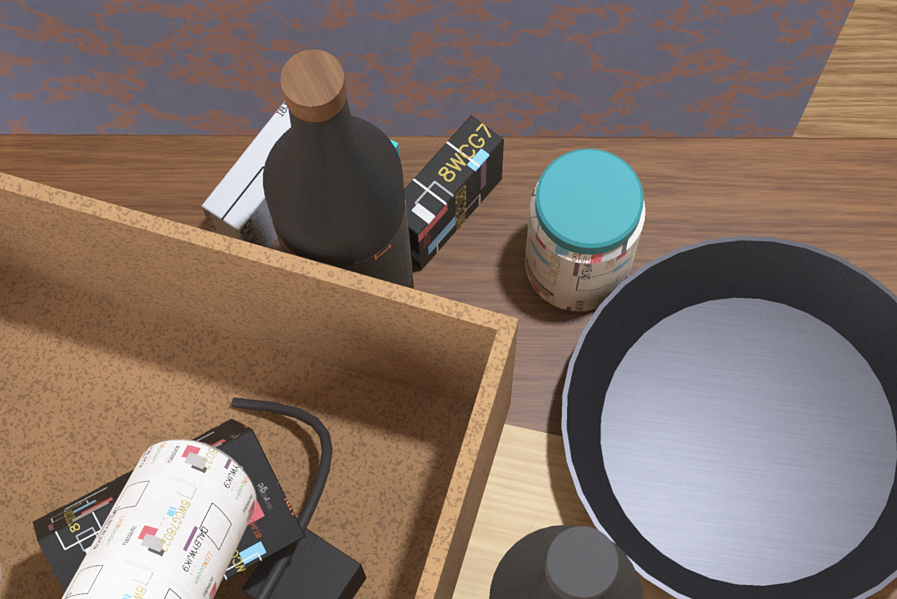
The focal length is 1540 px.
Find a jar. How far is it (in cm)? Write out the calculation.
Pixel: (583, 229)
Opposite edges: (529, 224), (639, 235)
Size in the image = √((639 - 529)² + (235 - 224)²) = 111 px
Physical size ≈ 6.6 cm
Depth = focal length × physical size / size in the image = 1540 × 6.6 / 111 = 91.6 cm
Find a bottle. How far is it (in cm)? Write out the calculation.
Pixel: (336, 179)
Opposite edges: (263, 179), (401, 165)
Size in the image = √((401 - 263)² + (179 - 165)²) = 139 px
Physical size ≈ 7.4 cm
Depth = focal length × physical size / size in the image = 1540 × 7.4 / 139 = 82.0 cm
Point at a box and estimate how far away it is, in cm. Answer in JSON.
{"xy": [451, 188], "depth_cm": 96.3}
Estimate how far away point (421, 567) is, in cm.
94.6
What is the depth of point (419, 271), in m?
1.01
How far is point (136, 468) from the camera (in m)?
0.80
